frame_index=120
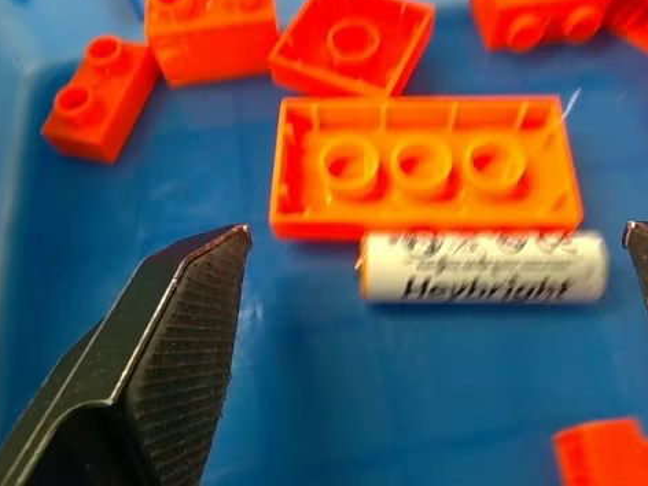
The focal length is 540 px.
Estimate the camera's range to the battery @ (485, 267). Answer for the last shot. I'd estimate 110mm.
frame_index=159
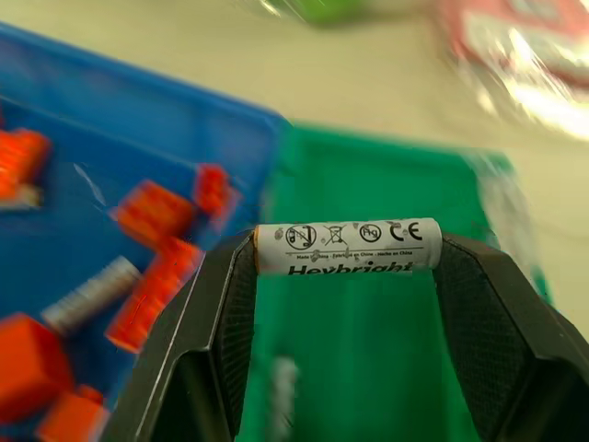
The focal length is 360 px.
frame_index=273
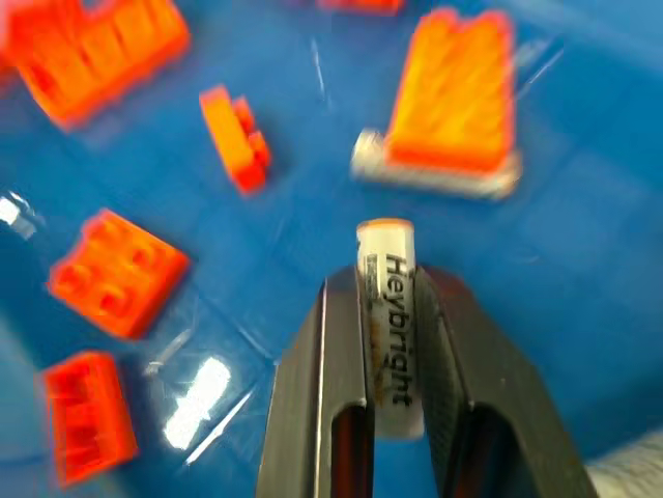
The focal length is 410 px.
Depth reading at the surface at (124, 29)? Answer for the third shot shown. Looks like 158mm.
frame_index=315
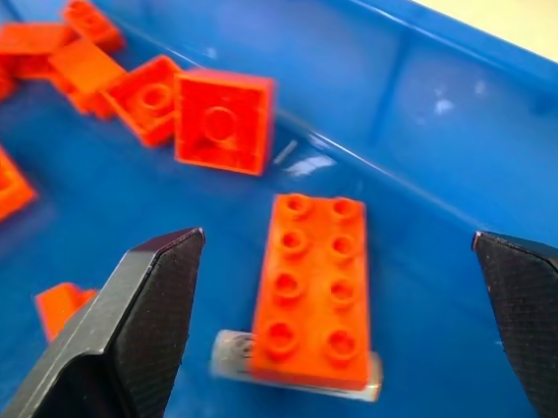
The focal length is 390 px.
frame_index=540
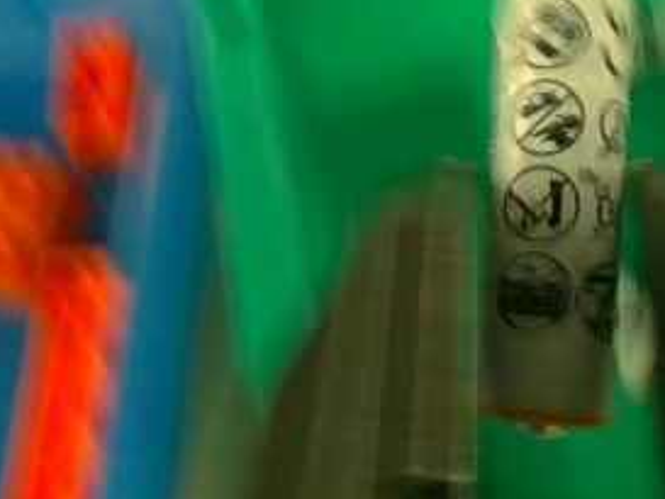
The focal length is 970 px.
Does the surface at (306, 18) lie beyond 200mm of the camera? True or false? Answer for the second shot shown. true
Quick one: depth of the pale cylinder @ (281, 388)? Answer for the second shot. Looks like 152mm.
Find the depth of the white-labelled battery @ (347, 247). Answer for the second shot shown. About 91mm.
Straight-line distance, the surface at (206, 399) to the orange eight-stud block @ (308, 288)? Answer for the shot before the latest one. Approximately 47mm.
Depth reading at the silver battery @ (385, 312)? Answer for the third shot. The depth is 89mm.
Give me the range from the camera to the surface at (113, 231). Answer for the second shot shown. 207mm from the camera.
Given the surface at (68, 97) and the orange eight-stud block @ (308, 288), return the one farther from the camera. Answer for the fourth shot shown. The surface at (68, 97) is the farther one.
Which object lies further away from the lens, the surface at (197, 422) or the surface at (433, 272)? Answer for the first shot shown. Probably the surface at (433, 272).
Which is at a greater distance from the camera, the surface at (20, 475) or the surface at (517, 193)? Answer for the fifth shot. The surface at (20, 475) is further away.
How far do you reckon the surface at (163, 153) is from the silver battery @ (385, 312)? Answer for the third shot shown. Approximately 106mm.
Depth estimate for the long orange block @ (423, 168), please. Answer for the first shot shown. Estimated at 122mm.
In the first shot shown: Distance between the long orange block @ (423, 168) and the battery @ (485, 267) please Around 27mm, point to point.
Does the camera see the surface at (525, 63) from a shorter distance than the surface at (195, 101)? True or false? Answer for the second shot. false
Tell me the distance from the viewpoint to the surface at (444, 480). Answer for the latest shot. About 62mm from the camera.
